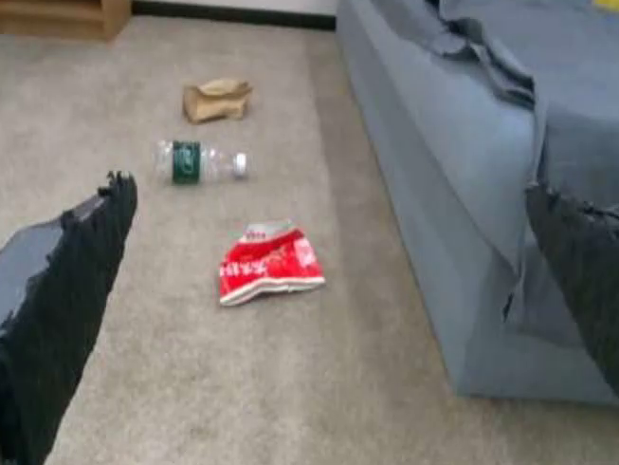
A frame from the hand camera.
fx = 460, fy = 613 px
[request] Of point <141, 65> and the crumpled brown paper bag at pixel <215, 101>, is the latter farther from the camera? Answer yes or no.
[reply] no
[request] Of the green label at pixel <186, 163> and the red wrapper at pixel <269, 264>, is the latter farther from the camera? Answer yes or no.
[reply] no
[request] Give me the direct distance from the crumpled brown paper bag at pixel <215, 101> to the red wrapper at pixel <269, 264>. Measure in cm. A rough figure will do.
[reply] Looks like 54 cm.
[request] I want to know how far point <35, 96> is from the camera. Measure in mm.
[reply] Maybe 1135 mm.
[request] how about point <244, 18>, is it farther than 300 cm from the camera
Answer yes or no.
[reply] no
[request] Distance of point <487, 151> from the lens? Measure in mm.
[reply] About 490 mm from the camera.
